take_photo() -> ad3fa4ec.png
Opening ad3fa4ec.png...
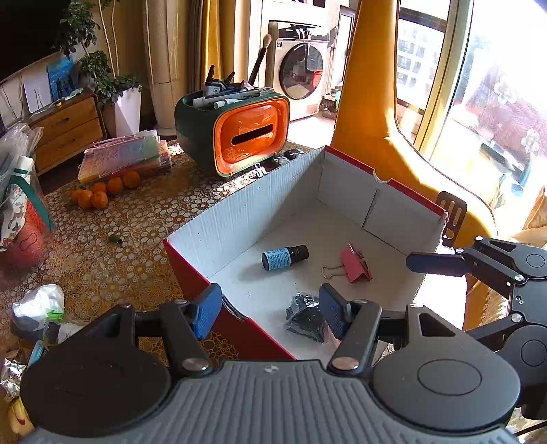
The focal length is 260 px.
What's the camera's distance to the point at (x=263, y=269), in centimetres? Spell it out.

thirty-four centimetres

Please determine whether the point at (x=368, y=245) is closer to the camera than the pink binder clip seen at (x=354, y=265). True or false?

false

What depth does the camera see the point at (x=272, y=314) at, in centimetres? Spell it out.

twenty-nine centimetres

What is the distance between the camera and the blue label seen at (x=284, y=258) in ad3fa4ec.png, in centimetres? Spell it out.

thirty-three centimetres

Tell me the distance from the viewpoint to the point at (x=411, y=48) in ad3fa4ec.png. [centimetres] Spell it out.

one hundred seventy-one centimetres

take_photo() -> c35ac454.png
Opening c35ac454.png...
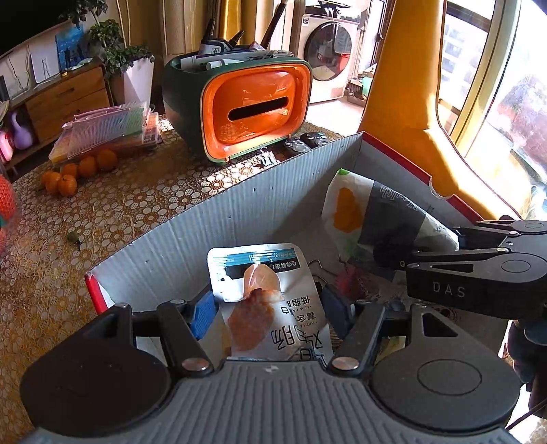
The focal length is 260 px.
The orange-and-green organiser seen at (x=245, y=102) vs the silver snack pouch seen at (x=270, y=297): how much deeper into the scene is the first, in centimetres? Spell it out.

sixteen centimetres

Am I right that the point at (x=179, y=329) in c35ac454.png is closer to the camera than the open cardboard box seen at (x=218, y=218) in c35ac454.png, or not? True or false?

true

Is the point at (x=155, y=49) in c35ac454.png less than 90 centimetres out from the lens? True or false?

false

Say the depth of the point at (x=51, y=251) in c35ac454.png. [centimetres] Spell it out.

twenty-four centimetres

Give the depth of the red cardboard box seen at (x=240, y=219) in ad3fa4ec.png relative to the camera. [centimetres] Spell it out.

thirty-one centimetres

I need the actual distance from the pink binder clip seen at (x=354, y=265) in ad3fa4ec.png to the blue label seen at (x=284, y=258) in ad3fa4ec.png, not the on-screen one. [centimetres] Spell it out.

ten centimetres

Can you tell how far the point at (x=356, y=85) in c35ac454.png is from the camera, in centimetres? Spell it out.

one hundred eighty-eight centimetres

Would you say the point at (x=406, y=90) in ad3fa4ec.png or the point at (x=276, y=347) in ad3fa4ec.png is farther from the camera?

the point at (x=406, y=90) in ad3fa4ec.png

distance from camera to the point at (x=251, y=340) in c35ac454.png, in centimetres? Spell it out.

twelve centimetres

